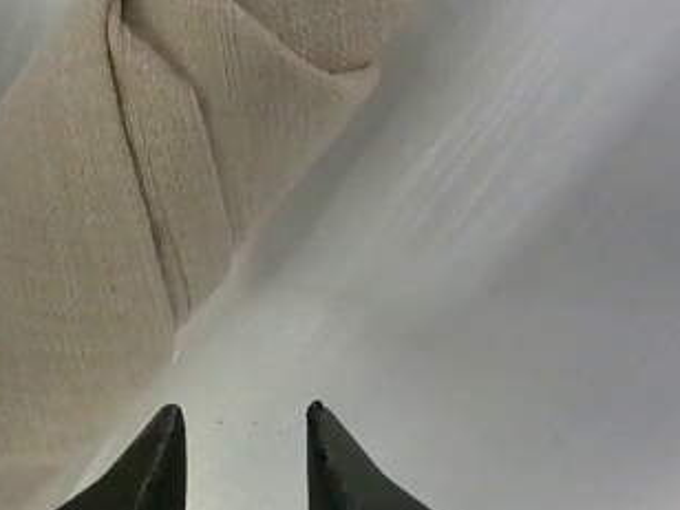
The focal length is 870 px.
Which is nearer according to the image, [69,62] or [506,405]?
[69,62]

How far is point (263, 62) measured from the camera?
0.149 metres

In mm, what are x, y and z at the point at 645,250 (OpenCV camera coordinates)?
(55, -1, 163)

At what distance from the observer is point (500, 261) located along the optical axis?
0.168m

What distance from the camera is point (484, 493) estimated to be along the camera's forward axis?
0.187 meters

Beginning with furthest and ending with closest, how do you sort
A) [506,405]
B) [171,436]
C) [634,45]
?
[506,405], [634,45], [171,436]

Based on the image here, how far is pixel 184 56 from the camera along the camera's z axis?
0.151 m

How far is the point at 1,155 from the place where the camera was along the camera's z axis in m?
0.160

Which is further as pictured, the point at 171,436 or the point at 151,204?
the point at 151,204

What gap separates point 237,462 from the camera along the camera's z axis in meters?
0.195

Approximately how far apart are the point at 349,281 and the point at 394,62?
0.044 metres

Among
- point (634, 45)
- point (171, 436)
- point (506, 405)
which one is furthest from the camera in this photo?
point (506, 405)

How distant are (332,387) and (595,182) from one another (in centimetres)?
6.7

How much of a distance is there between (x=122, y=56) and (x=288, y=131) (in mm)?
32

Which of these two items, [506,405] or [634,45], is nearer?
[634,45]

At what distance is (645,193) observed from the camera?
15.9cm

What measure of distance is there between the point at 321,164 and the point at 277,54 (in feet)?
0.086

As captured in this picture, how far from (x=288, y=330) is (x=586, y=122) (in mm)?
71

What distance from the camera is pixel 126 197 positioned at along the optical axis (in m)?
0.157

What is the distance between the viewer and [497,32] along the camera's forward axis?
0.502 ft

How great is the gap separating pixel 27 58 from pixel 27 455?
8.6 cm

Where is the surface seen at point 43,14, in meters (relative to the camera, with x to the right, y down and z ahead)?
(-0.058, -0.047, 0.165)

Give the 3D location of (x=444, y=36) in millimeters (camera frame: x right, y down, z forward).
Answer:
(18, -38, 155)
